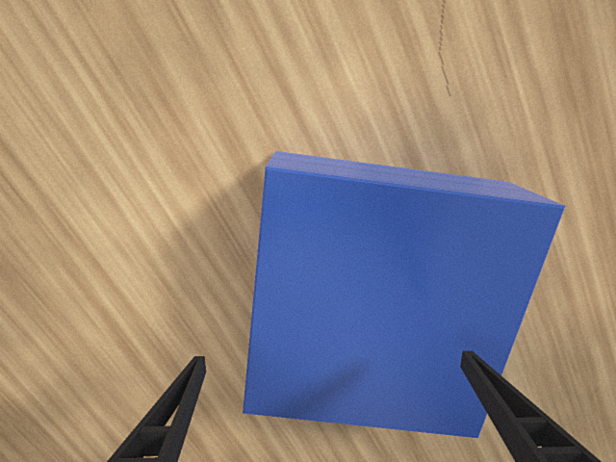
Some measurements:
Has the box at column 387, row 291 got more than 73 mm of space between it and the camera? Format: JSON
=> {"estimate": true}
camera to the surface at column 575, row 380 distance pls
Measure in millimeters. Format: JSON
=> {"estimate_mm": 187}
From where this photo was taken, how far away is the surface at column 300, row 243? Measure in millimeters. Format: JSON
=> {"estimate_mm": 123}
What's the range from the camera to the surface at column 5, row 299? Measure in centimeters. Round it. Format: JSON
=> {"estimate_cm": 17}
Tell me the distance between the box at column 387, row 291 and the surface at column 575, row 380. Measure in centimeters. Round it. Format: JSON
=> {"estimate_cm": 13}
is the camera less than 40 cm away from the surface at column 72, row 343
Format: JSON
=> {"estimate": true}
